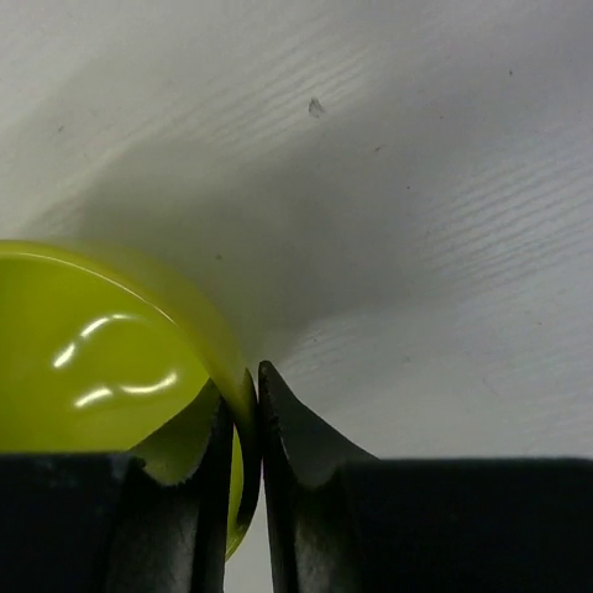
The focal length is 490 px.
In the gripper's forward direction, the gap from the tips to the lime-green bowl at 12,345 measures 0.4 inches.
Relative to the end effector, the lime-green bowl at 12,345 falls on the left.
